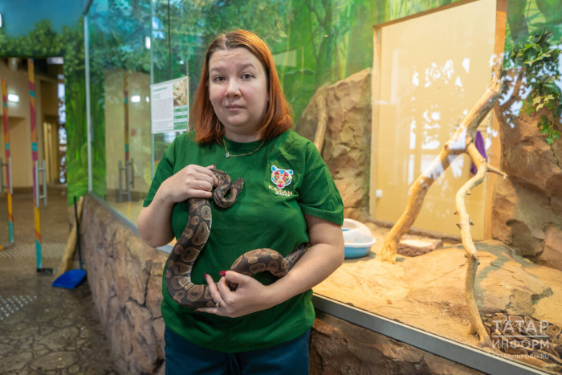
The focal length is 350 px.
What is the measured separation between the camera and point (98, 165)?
5691 mm

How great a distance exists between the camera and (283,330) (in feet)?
3.94

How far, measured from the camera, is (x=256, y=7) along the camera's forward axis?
3.00 metres

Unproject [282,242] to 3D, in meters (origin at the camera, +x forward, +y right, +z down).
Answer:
(1.17, 0.00, 0.18)

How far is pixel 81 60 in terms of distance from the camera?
598 centimetres

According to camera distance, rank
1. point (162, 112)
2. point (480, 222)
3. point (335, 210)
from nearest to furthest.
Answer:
point (335, 210), point (480, 222), point (162, 112)

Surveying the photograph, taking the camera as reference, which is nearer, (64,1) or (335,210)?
(335,210)

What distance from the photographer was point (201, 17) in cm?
295

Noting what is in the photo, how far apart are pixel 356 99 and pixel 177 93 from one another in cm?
147

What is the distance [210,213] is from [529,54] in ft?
4.44

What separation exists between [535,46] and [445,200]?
0.84 m

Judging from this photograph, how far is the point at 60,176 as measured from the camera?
19.6 feet

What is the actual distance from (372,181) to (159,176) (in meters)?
1.68

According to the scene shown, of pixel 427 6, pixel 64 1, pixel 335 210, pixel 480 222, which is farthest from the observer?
pixel 64 1

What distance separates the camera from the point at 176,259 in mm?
1255

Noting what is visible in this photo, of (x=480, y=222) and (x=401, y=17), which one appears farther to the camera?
(x=401, y=17)

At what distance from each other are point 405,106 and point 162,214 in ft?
5.57

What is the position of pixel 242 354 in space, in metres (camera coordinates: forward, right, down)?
(1.26, -0.14, 0.59)

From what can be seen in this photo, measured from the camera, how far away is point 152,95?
306 centimetres

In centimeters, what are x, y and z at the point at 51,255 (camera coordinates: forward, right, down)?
(557, -360, 107)

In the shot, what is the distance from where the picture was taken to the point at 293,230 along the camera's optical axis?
3.82ft

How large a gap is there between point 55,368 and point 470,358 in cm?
334

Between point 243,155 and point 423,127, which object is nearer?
point 243,155
